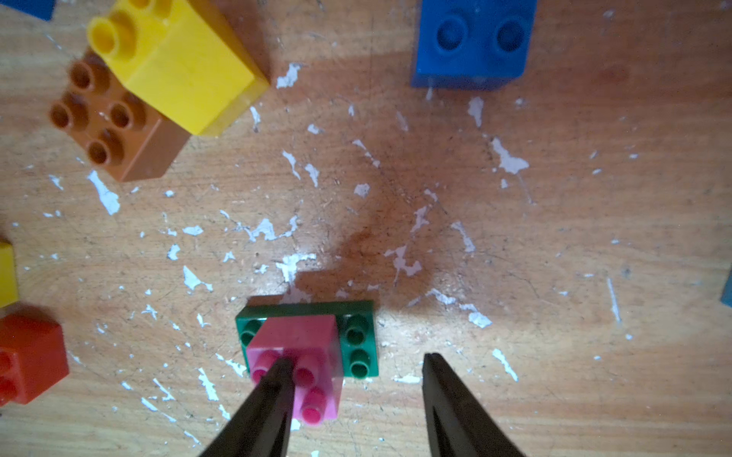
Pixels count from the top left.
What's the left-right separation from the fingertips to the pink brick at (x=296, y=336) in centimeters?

Maybe 2.4 centimetres left.

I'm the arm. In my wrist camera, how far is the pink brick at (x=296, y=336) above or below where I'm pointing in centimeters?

0.9 centimetres up.

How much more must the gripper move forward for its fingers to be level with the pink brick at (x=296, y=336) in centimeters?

Roughly 0.6 centimetres ahead of the tips.

